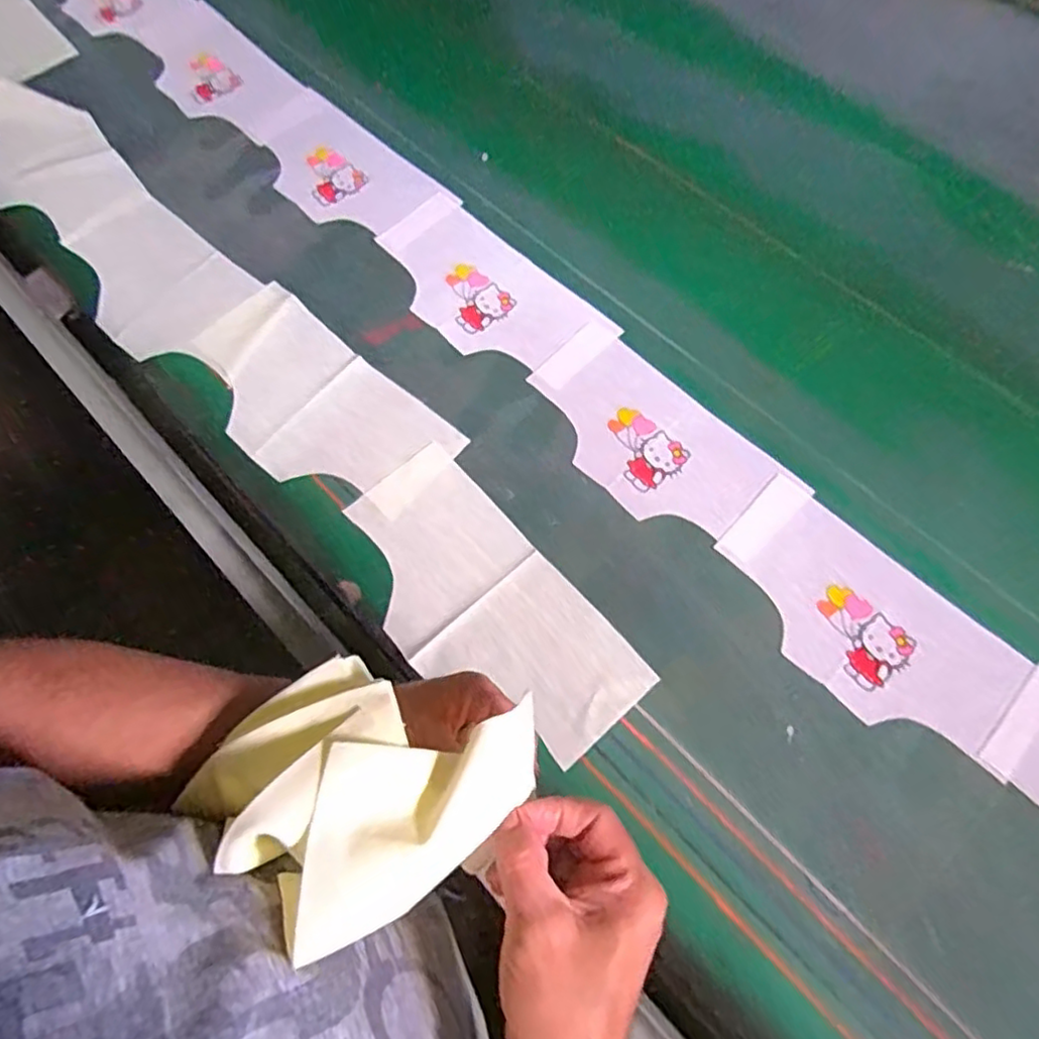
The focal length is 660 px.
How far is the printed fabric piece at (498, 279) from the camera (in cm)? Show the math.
Endpoints: (395, 224), (581, 371)
Real span: about 25.4 cm
Apparent span = sqrt((581 - 395)^2 + (371 - 224)^2) = 237 px
Depth = focal length * real span / apparent span = 660 * 25.4 / 237 = 70.7 cm
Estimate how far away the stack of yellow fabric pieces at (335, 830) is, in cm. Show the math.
Endpoints: (275, 879), (533, 706)
Real span: about 16.2 cm
Apparent span = sqrt((533 - 275)^2 + (879 - 706)^2) = 311 px
Depth = focal length * real span / apparent span = 660 * 16.2 / 311 = 34.4 cm
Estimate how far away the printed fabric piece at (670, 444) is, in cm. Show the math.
Endpoints: (544, 363), (770, 540)
Real span: about 27.7 cm
Apparent span = sqrt((770 - 544)^2 + (540 - 363)^2) = 287 px
Depth = focal length * real span / apparent span = 660 * 27.7 / 287 = 63.7 cm
